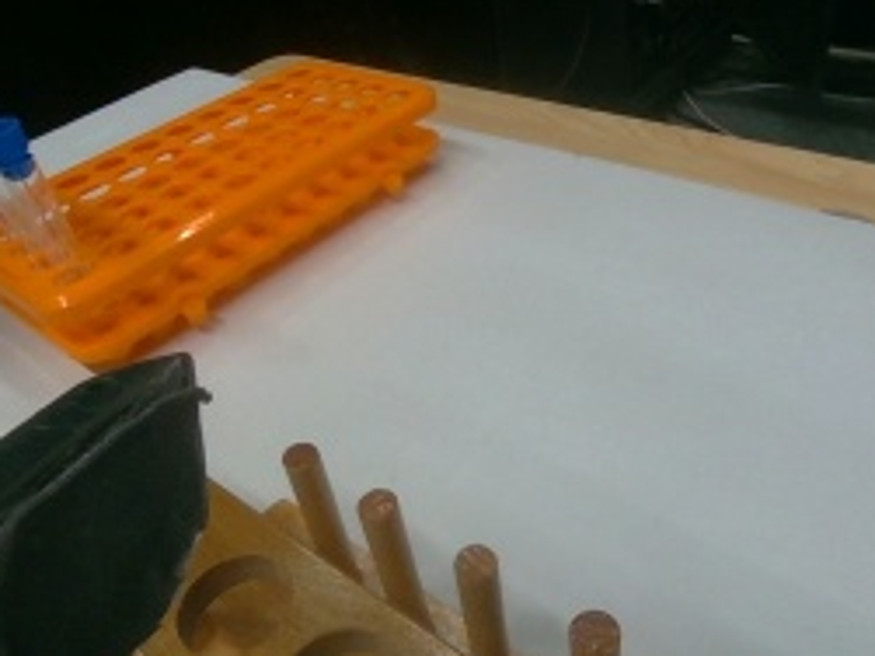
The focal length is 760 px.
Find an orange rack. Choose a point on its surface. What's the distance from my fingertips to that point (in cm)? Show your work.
Where the fingertips would meet: at (553, 385), depth ≈ 11.2 cm
Orange rack: at (193, 204), depth ≈ 36.8 cm
Ahead = object depth - fingertip depth = 36.8 - 11.2 = 25.6 cm
Right of the fingertips ≈ -15.5 cm
Down from the fingertips ≈ -7.3 cm
Total distance = sqrt(ahead^2 + right^2 + down^2) = sqrt(25.6^2 + (-15.5)^2 + (-7.3)^2) = 30.8 cm
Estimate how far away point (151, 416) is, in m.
0.07
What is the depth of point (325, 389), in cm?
32.2
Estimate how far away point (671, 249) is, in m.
0.37
